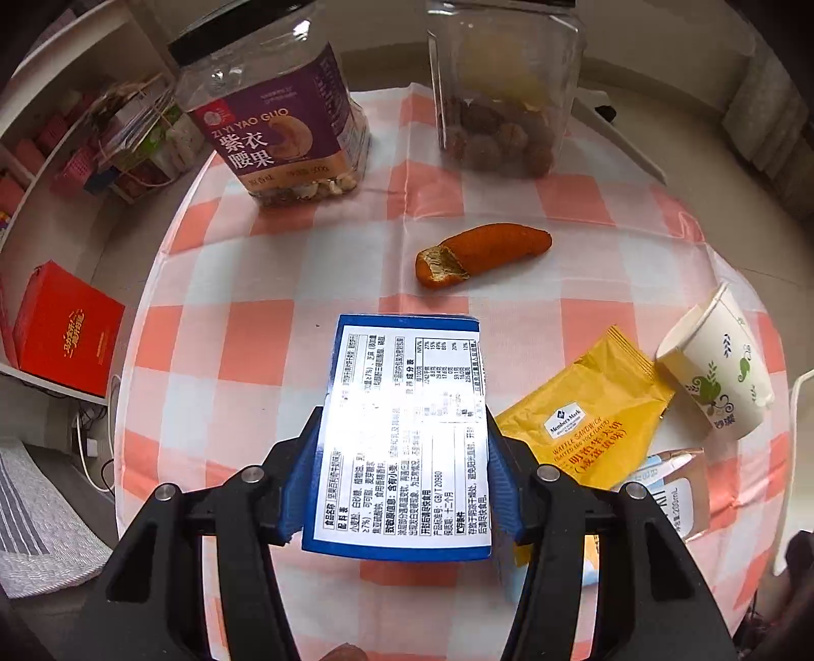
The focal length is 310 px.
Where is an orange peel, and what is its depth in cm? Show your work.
Position in the image: (484, 251)
Endpoints: (473, 227), (488, 271)
Span in the image = √((488 − 473)² + (271 − 227)²) = 46 px
Actual span ≈ 2.6 cm
Distance from the camera = focal length × actual span ÷ span in the image = 310 × 2.6 ÷ 46 = 17.5 cm
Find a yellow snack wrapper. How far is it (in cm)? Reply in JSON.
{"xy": [584, 416], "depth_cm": 13.7}
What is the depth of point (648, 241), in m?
0.17
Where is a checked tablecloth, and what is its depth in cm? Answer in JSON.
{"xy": [244, 356], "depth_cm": 18.9}
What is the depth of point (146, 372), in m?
0.20
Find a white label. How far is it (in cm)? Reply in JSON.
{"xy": [407, 386], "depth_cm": 10.9}
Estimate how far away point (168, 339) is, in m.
0.21
